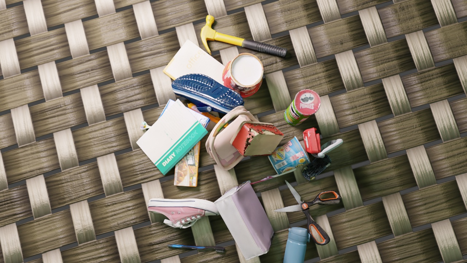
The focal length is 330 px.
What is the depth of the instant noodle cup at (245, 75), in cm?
108.4
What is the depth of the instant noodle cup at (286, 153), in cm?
107.2
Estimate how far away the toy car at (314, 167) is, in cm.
109.2
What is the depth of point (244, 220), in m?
0.979
